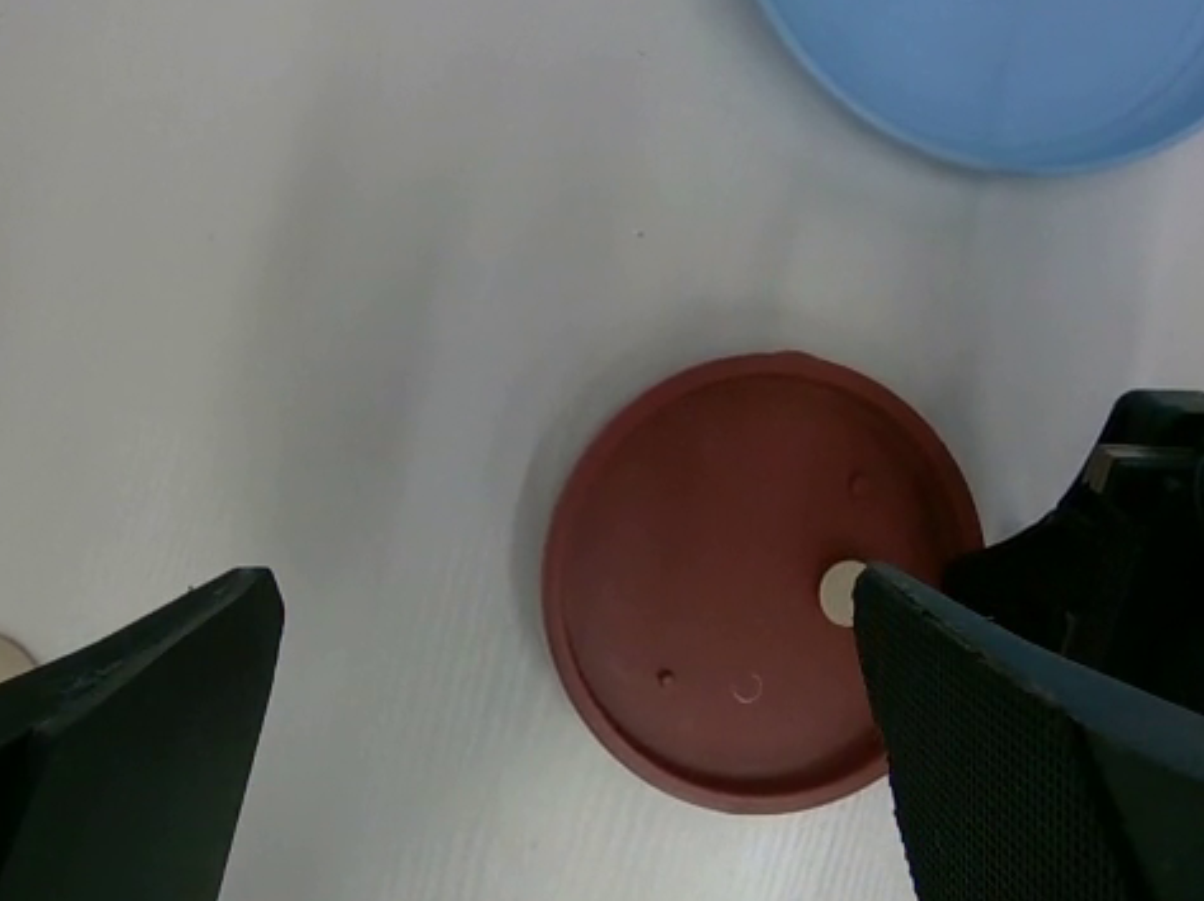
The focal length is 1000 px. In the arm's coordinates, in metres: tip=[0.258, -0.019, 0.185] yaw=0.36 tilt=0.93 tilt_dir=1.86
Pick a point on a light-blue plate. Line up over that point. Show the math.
Light-blue plate: at (1032, 11)
Where the gripper would land: (513, 551)
Error right in the picture ≈ 0.172 m
Error up in the picture ≈ 0.180 m
Picture right, in the arm's axes = (cos(yaw), sin(yaw)) = (cos(0.36), sin(0.36)) = (0.936, 0.352)
Picture up, in the arm's axes = (-sin(yaw), cos(yaw)) = (-0.352, 0.936)
Move = error right × picture right + error up × picture up = 0.172 × (0.936, 0.352) + 0.180 × (-0.352, 0.936) = (0.098, 0.229) m
New position = tip + move = (0.258, -0.019) + (0.098, 0.229) = (0.356, 0.210) m
Length of the move = √(0.098² + 0.229²) = 0.249 m
Lined up before the move (within 0.02 m)? 0.249 ≥ 0.02, so no
